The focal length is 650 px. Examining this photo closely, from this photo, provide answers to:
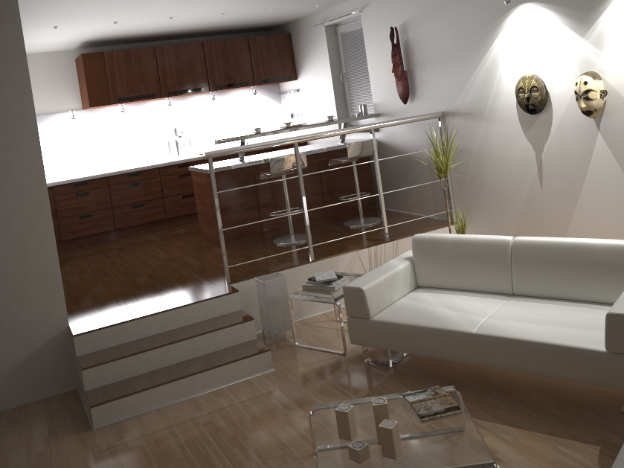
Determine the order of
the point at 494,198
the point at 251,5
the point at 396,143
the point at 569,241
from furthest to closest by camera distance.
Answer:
the point at 396,143 > the point at 251,5 > the point at 494,198 > the point at 569,241

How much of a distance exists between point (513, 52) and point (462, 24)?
2.09 ft

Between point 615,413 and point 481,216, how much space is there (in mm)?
2522

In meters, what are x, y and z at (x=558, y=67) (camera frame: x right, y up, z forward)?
(1.81, 1.21, 4.69)

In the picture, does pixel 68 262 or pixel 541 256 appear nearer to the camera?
pixel 541 256

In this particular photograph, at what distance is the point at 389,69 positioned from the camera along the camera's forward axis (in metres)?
6.58

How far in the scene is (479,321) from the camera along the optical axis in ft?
13.0

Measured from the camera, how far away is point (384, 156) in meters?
7.05

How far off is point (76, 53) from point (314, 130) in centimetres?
317

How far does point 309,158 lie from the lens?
22.5ft

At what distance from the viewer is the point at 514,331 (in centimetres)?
377

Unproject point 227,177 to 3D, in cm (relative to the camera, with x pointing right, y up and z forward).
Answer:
(-85, 56, 648)

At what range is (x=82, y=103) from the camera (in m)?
7.84

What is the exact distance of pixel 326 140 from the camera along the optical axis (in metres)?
8.17

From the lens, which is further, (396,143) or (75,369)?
(396,143)

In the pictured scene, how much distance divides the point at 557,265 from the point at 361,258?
200 cm

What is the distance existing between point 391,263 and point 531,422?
1429mm

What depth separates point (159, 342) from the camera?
15.2ft

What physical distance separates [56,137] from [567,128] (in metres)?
5.90

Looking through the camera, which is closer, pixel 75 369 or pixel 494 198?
pixel 75 369

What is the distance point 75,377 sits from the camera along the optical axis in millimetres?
4830

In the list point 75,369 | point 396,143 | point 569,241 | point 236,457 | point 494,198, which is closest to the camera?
point 236,457

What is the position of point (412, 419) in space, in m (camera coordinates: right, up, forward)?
(0.47, -0.86, 3.30)
